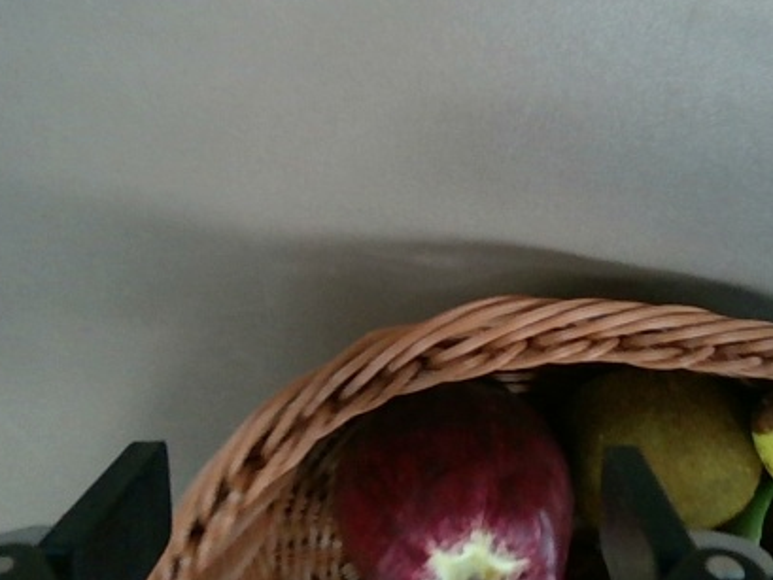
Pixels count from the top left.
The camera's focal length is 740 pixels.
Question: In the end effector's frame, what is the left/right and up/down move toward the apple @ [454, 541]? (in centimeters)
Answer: Move 1.6 centimeters right and 2.4 centimeters down.

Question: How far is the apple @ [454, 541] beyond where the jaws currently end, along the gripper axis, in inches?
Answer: Roughly 0.8 inches.

